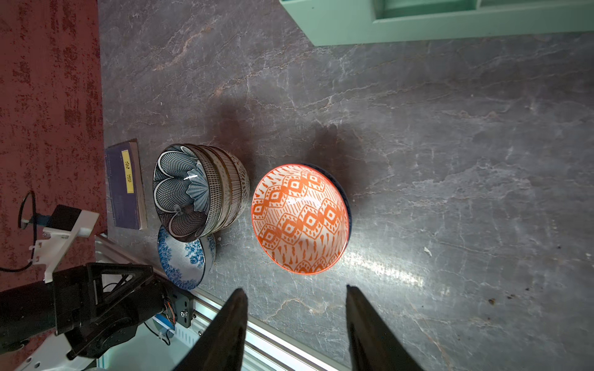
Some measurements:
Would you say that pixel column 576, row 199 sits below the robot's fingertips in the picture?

No.

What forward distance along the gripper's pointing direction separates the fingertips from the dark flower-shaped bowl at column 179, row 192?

I'd say 20.0 cm.

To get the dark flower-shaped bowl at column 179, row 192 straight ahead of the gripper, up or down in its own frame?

To aim directly at the dark flower-shaped bowl at column 179, row 192, the end effector must shift, in its own frame, down.

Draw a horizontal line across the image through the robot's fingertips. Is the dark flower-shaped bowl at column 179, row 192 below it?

No.

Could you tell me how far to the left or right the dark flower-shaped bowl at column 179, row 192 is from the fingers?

16.6 cm left to line up with the dark flower-shaped bowl at column 179, row 192.

